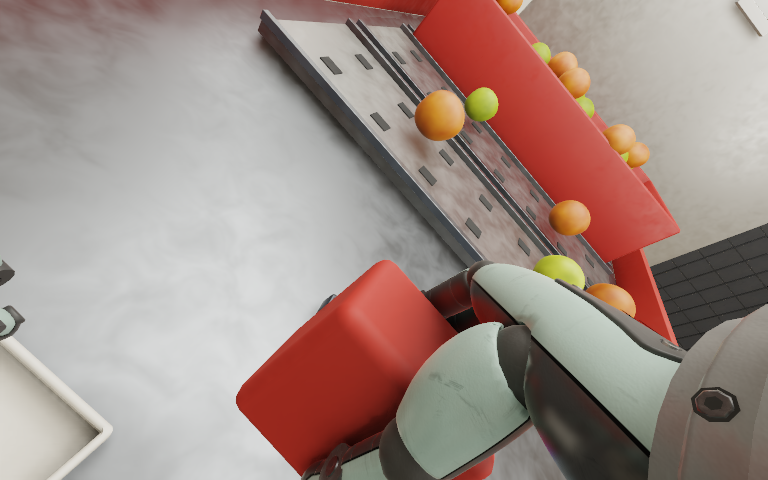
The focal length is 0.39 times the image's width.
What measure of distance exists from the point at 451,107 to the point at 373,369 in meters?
0.753

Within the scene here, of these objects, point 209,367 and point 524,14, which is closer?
point 209,367

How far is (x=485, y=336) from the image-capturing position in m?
0.075

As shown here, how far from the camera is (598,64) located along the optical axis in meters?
2.232

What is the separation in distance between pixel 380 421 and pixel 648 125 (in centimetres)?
301.1

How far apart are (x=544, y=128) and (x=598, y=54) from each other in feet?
5.288

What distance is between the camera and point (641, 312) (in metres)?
1.253

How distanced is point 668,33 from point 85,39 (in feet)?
9.535

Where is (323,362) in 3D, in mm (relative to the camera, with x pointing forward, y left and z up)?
(99, 19, -38)

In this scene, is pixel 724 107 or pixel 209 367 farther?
pixel 724 107

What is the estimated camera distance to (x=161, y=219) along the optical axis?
389mm

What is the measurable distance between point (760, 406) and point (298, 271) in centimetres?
47.1

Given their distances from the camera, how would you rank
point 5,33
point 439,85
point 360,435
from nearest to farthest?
point 360,435 → point 5,33 → point 439,85

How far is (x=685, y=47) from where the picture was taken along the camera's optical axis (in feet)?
6.597

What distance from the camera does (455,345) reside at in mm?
78

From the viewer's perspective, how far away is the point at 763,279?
2428 millimetres

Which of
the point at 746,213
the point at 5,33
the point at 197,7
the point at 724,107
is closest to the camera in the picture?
the point at 5,33

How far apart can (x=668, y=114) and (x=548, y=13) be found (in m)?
1.086

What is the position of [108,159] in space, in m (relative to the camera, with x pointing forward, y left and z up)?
(0.385, 0.334, 0.097)

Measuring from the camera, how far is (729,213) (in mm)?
2311

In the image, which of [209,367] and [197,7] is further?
[197,7]

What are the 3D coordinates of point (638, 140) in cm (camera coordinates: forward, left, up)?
(233.8, -187.2, 73.2)

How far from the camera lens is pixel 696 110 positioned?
83.74 inches
